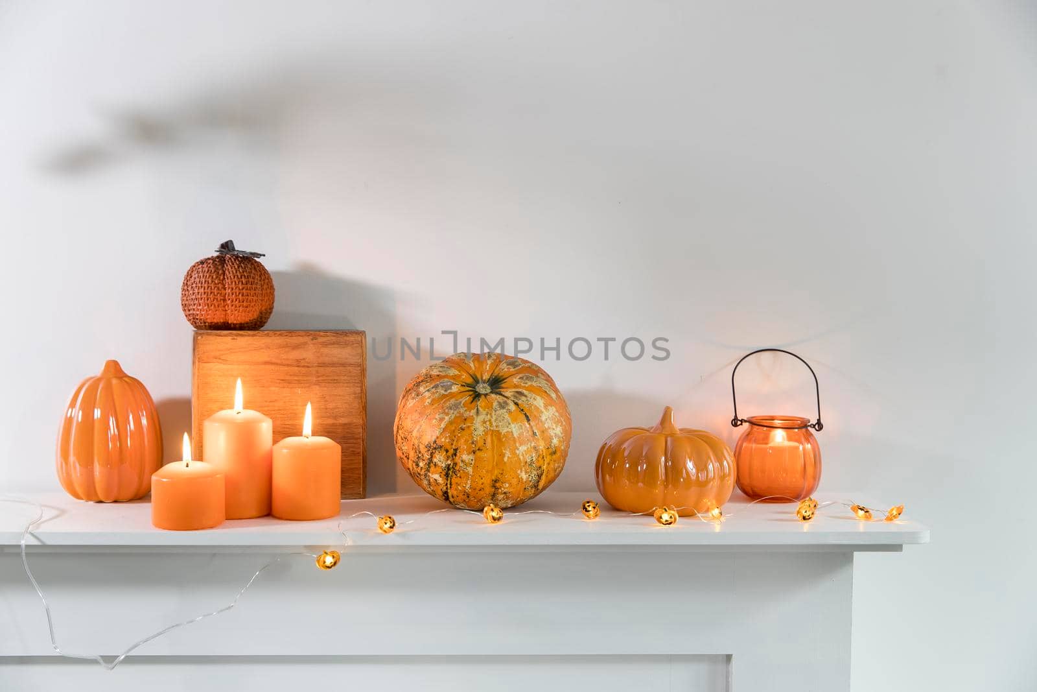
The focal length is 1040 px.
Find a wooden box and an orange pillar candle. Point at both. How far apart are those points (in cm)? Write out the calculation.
Wooden box: pixel (288, 386), depth: about 107.0 cm
Orange pillar candle: pixel (241, 456), depth: about 99.6 cm
Difference across the image: about 7.0 cm
Depth difference = 107.0 - 99.6 = 7.4 cm
Total distance = sqrt(difference across the image^2 + depth difference^2) = sqrt(7.0^2 + 7.4^2) = 10.2 cm
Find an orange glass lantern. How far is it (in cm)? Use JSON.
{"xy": [778, 451], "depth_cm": 107.9}
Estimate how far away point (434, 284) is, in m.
1.143
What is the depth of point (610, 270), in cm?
115.0
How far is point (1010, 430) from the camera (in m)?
1.174
